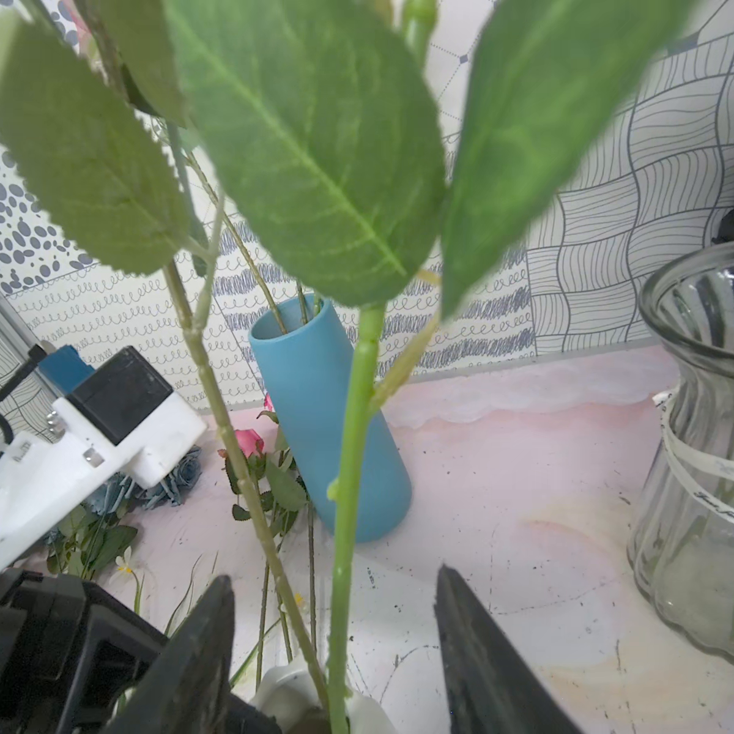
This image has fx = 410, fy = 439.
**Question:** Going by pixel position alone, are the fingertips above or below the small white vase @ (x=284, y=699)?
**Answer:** above

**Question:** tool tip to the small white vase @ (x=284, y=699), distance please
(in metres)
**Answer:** 0.09

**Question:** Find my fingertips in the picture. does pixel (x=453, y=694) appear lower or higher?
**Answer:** lower

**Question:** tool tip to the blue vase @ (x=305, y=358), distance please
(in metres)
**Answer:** 0.22

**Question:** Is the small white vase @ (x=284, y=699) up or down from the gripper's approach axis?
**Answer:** down

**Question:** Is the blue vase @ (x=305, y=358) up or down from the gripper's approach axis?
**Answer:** down

